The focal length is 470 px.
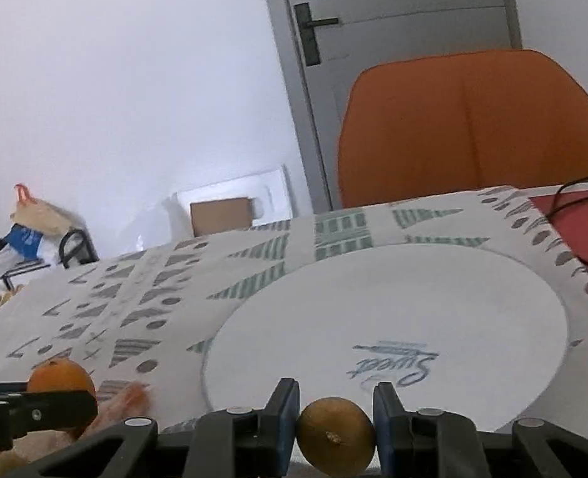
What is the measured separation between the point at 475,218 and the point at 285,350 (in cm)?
25.9

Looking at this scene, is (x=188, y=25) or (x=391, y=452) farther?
(x=188, y=25)

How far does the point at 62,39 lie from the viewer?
1.652m

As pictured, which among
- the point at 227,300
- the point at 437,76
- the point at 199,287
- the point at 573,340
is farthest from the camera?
the point at 437,76

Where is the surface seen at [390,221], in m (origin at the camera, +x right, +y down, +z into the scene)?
(0.100, -0.019, 0.482)

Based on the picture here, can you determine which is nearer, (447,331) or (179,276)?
(447,331)

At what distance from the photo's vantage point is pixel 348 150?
2.356 feet

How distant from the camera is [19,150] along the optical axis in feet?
6.052

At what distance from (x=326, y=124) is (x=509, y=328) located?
152.3 cm

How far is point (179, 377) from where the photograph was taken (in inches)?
12.34

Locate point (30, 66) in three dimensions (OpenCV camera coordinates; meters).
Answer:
(-1.151, -0.761, 1.700)

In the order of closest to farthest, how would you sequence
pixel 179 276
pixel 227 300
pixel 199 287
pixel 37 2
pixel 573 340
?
1. pixel 573 340
2. pixel 227 300
3. pixel 199 287
4. pixel 179 276
5. pixel 37 2

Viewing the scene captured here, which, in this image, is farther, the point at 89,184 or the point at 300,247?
the point at 89,184

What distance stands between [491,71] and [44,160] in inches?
72.19

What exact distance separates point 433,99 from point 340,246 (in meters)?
0.431

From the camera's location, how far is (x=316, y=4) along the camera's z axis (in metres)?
1.528

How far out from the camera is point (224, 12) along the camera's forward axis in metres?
1.575

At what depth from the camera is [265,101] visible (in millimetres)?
1688

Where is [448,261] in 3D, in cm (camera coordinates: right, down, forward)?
(10.7, 1.5, 31.2)

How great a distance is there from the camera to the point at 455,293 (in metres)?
0.295

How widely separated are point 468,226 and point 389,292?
0.160m

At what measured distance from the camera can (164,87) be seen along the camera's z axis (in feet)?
5.577

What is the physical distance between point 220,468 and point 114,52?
6.258 feet
